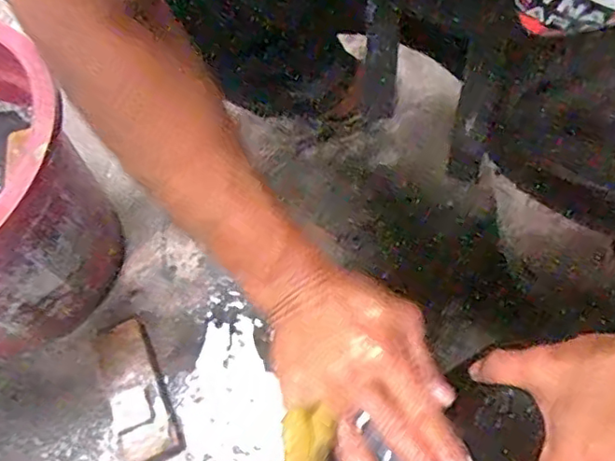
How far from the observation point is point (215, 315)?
59.5 centimetres

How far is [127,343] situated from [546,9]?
48.2 centimetres

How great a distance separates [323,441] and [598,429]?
15.4cm

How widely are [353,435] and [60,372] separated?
1.197 feet

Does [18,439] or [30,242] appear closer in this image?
[30,242]

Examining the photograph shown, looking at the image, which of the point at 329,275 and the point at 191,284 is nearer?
the point at 329,275

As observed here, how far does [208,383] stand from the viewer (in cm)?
56.4

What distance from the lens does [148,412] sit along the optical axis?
546 mm

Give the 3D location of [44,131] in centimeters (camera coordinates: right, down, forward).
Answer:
(-19.5, -7.4, 44.8)

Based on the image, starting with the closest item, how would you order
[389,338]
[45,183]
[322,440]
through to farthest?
[322,440] → [389,338] → [45,183]

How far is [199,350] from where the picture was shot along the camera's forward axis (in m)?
0.583

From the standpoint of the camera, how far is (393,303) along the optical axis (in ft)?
1.271

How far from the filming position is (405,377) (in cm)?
36.3

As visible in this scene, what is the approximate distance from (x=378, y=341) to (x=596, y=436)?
0.433 ft

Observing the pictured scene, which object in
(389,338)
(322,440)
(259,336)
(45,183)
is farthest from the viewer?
(259,336)

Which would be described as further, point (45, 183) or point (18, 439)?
point (18, 439)

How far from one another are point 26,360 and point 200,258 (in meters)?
0.197

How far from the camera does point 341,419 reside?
1.149 ft

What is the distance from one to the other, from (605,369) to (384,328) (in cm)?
12.8

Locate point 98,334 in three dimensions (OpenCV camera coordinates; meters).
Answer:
(-0.208, 0.104, 0.606)

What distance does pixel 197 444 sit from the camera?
0.545 metres

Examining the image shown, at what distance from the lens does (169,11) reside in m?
0.323

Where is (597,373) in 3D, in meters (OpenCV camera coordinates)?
(0.167, 0.082, 0.341)
